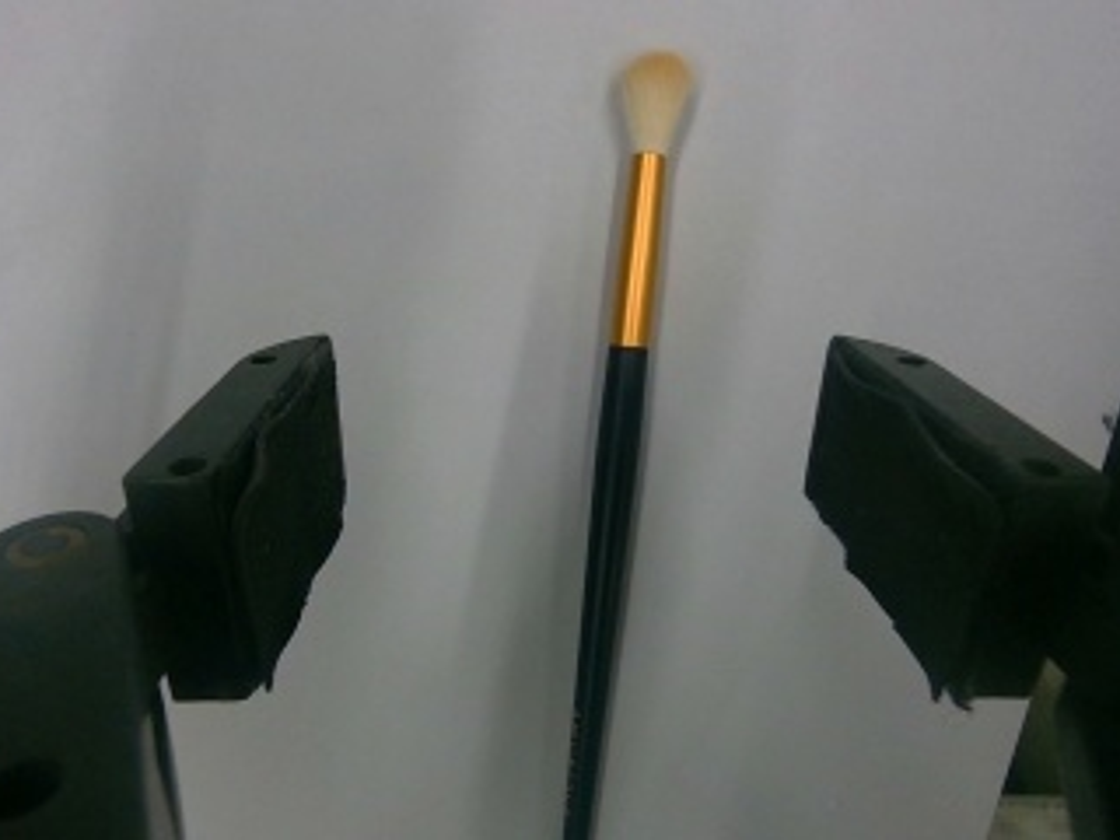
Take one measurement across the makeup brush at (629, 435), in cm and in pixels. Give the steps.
True size ~ 13.7 cm
Endpoints: (605, 743), (660, 55)
Size in pixels = sqrt((660 - 605)**2 + (743 - 55)**2) = 690 px
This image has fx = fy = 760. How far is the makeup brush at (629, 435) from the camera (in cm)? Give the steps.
Depth = focal length * true size / size in pixels = 760 * 13.7 / 690 = 15.1 cm
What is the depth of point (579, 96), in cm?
14.4
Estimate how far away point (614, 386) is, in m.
0.146
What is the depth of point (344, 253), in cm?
14.7
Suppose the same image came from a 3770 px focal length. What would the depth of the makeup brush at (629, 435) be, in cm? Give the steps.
Depth = focal length * true size / size in pixels = 3770 * 13.7 / 690 = 74.9 cm
